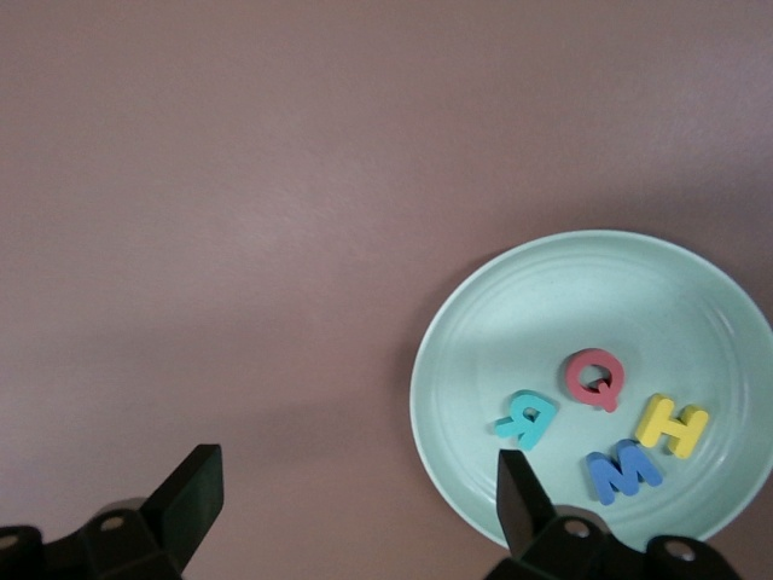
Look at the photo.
<question>Required end-effector translation to the mint green plate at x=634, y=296? I need it in cm. Count left and down and forward as positive.</question>
<answer>-15.0, -5.2, 10.7</answer>
